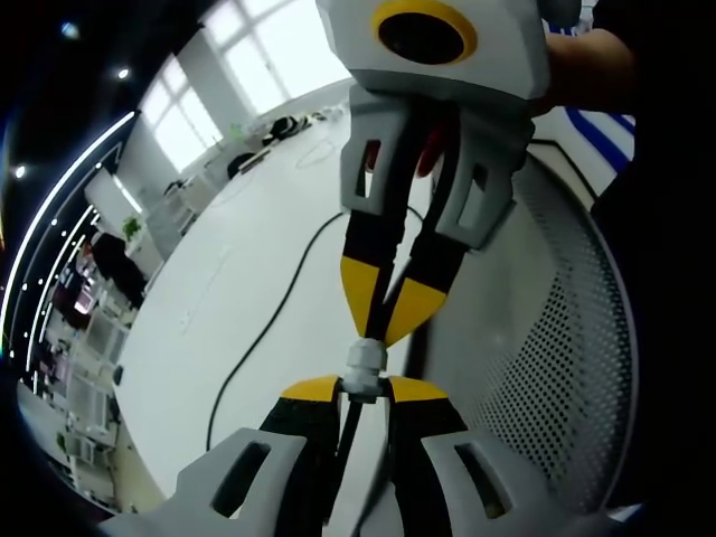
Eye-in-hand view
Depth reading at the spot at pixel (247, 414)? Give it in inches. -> 12.0
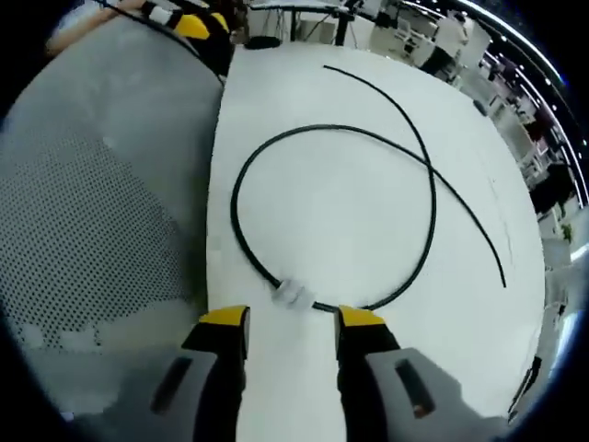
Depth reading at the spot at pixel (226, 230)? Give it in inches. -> 7.2
